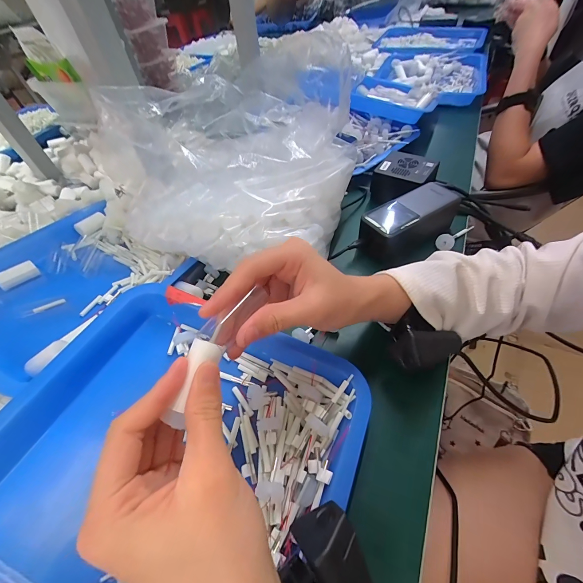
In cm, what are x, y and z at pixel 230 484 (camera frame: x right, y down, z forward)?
(-2.8, 8.8, 13.0)

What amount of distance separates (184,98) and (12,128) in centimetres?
38.7

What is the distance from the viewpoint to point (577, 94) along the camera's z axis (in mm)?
570

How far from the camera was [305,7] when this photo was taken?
1443 mm

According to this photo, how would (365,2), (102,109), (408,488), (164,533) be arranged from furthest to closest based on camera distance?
1. (365,2)
2. (102,109)
3. (408,488)
4. (164,533)

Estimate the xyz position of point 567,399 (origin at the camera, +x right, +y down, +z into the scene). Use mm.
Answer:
(792, 312, 819)

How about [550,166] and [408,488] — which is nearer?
[408,488]

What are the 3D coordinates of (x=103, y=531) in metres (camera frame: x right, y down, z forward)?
(-0.077, 0.099, 0.117)

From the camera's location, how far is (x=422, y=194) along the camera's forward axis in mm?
375

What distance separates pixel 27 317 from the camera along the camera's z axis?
313mm

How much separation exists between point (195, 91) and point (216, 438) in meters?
0.426

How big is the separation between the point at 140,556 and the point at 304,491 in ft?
0.424

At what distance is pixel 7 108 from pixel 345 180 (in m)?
0.599

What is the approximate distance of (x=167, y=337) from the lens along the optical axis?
1.007 feet

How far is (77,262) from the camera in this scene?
0.378 metres

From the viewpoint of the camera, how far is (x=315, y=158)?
351mm

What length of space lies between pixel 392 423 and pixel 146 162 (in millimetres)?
404

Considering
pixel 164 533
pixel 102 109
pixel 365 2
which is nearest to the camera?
pixel 164 533

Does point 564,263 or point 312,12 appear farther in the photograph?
point 312,12

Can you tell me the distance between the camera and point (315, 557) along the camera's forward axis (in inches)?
5.66

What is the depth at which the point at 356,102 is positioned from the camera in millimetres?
541

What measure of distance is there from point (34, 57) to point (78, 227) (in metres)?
0.444

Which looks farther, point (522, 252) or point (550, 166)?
point (550, 166)
